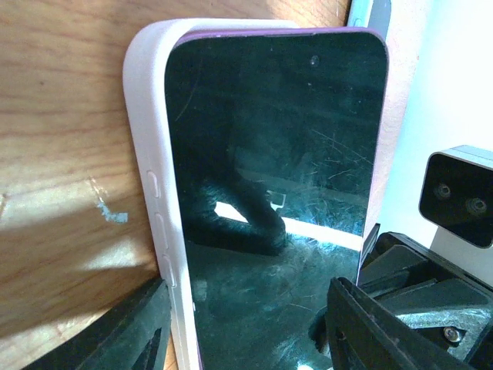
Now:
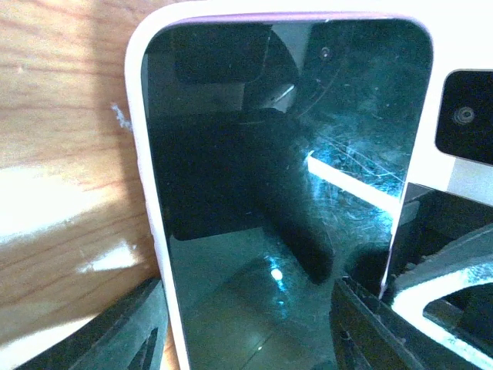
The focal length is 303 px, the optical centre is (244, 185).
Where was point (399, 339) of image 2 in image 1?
on the gripper
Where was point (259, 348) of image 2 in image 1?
out of view
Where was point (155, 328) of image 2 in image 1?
on the gripper
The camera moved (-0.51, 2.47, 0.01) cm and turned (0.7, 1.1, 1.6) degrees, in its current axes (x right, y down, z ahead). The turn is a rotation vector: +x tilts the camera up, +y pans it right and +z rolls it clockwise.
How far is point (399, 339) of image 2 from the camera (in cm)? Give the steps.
Same point in image 1: it moves with the camera, so can't triangulate
Depth by eye: about 5.8 cm
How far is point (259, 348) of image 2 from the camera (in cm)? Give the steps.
Same point in image 1: out of view, so can't triangulate
Depth by eye: about 11.5 cm
